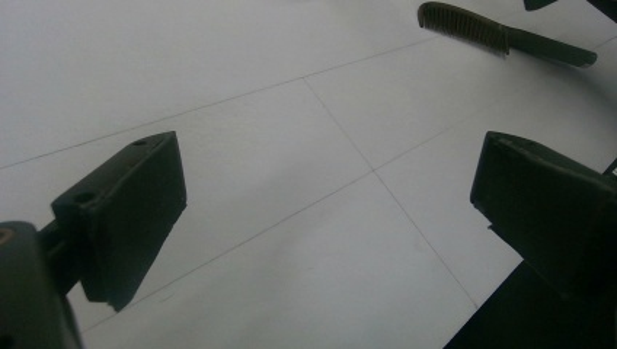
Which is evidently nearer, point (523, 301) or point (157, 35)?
point (523, 301)

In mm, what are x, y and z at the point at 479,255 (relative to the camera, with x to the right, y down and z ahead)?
(116, 55, 213)

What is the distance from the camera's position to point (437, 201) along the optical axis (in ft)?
0.739

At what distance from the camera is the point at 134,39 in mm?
219

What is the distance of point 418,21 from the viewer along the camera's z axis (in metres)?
0.336

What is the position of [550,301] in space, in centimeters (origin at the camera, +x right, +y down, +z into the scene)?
(15.9, 8.3, 20.6)

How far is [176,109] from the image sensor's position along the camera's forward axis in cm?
20.1

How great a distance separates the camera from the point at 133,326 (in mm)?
140

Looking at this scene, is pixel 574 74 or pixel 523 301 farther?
pixel 574 74

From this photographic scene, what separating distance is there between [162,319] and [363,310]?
0.102m

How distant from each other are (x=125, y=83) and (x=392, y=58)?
220 mm

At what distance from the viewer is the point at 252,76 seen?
234 mm

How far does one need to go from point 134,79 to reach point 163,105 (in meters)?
0.027

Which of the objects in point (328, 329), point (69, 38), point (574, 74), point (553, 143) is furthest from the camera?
point (574, 74)

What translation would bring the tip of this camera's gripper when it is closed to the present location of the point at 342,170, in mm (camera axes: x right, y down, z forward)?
(18, 2, 107)

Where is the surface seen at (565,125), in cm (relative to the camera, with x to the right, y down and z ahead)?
(26.2, -5.0, 31.9)

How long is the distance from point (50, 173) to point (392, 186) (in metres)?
0.200

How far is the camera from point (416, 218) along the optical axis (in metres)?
0.213

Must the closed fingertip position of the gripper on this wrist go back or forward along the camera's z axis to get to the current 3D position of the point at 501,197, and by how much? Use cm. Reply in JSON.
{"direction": "back", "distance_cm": 2.2}

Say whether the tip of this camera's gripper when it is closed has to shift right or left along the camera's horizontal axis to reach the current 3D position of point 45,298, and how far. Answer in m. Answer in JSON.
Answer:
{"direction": "left", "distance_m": 0.040}

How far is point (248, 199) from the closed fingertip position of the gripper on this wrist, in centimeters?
9.0

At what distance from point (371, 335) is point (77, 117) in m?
0.205

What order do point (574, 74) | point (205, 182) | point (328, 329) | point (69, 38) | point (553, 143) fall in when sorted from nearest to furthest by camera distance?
point (328, 329), point (205, 182), point (69, 38), point (553, 143), point (574, 74)

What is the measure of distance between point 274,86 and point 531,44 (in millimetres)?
323

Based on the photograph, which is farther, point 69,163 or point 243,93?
point 243,93

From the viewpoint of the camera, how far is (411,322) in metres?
0.178

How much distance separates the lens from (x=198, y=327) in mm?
147
